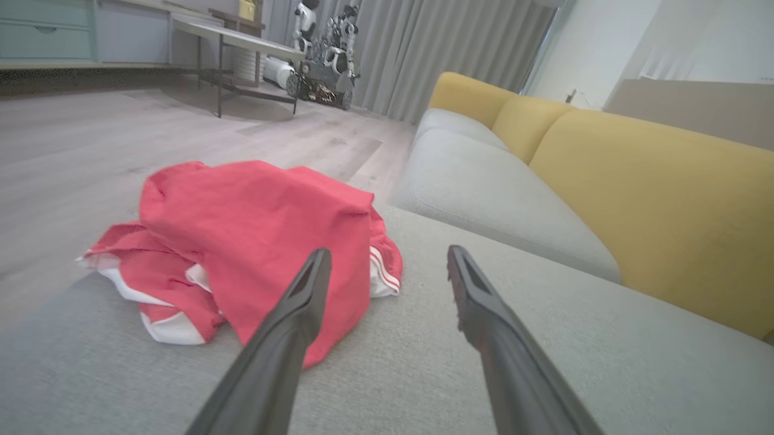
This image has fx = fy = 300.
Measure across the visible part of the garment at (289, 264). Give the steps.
Physical span: about 27.8 cm
Edges: (106, 232), (399, 283)
Span in pixels = sqrt((399 - 106)^2 + (283 - 232)^2) = 297 px
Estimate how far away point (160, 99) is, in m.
1.75
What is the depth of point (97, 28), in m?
1.42
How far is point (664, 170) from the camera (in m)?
0.71
